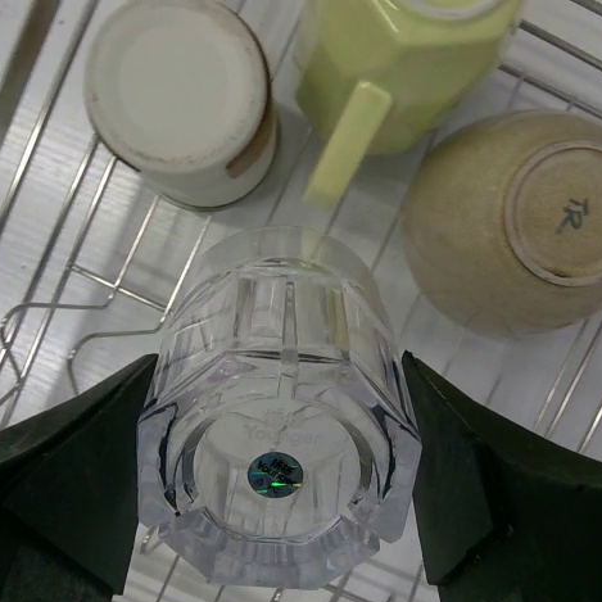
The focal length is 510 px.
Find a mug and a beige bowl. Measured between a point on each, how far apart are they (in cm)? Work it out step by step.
Mug: pixel (390, 58), depth ≈ 16.6 cm
Beige bowl: pixel (525, 218), depth ≈ 20.1 cm
Offset in the image plane ≈ 7.6 cm
Depth offset = 20.1 - 16.6 = 3.5 cm
Distance = √(offset in the image plane² + depth offset²) = √(7.6² + 3.5²) = 8.4 cm
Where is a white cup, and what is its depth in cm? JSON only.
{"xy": [179, 96], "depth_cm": 17.7}
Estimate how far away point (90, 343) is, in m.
0.295
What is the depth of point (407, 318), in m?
0.293
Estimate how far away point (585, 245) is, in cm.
20.1
